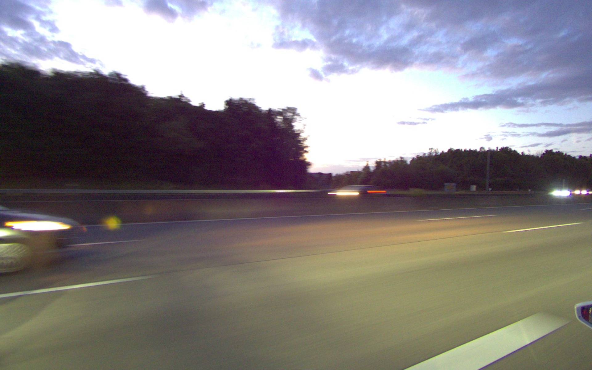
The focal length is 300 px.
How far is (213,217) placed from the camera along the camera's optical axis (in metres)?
12.9

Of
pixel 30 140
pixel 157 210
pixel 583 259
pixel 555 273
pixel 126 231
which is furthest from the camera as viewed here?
pixel 30 140

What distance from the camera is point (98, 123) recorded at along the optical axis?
3556 centimetres

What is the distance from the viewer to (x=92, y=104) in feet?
103

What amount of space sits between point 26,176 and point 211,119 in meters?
20.8

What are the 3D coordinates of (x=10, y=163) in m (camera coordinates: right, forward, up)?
(-27.55, 29.04, 2.17)

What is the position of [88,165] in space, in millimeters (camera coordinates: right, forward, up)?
(-22323, 32230, 2237)

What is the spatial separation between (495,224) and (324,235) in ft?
26.5

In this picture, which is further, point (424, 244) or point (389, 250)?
point (424, 244)

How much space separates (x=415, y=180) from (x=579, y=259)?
75762mm

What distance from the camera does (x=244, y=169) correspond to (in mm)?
44484

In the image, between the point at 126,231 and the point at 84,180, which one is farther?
the point at 84,180

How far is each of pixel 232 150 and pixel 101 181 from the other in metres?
15.6

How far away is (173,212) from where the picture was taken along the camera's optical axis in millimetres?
12332

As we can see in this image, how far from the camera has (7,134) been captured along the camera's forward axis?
1180 inches

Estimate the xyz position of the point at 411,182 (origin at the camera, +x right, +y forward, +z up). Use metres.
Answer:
(29.44, 79.22, 1.24)

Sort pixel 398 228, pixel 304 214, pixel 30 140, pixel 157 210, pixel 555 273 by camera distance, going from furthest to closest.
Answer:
pixel 30 140
pixel 304 214
pixel 157 210
pixel 398 228
pixel 555 273

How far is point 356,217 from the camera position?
46.4 feet

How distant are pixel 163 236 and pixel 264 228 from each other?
10.2 feet

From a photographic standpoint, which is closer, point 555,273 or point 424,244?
point 555,273

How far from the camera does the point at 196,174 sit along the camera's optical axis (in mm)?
39025

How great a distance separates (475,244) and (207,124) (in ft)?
126

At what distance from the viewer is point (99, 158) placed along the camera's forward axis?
32.5 m
